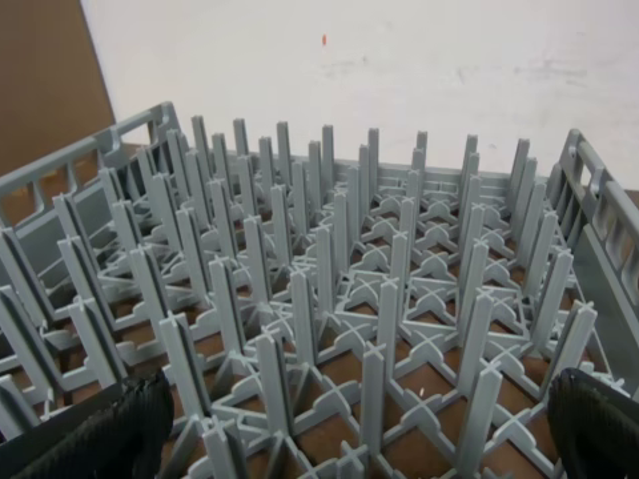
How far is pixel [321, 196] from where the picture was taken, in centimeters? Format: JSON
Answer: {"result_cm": 49.9}
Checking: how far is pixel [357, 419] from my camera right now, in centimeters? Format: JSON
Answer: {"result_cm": 27.0}
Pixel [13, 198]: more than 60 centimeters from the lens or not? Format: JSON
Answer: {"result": false}
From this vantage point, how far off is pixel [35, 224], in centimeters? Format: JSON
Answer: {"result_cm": 40.0}
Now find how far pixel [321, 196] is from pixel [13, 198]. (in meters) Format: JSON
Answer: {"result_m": 0.288}
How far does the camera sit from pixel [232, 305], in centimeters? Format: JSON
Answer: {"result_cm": 28.7}
